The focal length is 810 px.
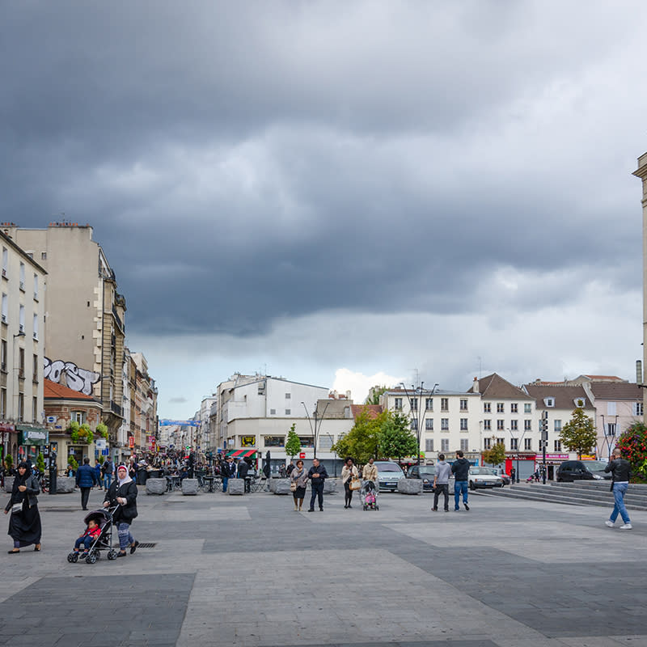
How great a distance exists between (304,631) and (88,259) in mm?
59355

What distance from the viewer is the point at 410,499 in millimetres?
32438

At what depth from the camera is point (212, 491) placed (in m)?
37.9

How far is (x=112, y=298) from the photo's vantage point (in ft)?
227

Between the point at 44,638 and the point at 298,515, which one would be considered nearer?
the point at 44,638

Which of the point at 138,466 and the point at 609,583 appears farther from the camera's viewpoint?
the point at 138,466

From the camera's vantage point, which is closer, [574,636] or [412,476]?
[574,636]

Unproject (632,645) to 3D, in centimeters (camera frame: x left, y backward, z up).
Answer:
(-265, -690, -276)

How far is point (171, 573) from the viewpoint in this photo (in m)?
11.3

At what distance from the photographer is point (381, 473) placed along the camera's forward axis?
40156 mm

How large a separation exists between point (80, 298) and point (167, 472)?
22.9 m

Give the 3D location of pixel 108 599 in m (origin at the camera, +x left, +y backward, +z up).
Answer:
(2.43, -9.15, -3.13)

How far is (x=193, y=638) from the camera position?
285 inches

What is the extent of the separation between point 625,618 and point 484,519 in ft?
43.9

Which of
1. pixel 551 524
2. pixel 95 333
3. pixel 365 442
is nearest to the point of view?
pixel 551 524

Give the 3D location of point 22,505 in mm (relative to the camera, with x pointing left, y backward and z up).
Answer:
(5163, -13828, -3126)

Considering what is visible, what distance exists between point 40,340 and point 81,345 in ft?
50.9

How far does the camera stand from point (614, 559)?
12523 millimetres

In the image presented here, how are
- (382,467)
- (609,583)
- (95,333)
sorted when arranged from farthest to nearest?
(95,333) > (382,467) > (609,583)

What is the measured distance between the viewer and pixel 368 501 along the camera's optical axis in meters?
24.6

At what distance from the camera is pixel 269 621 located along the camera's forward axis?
795 cm

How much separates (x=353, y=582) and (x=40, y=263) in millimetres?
57235

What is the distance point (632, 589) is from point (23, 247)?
2353 inches
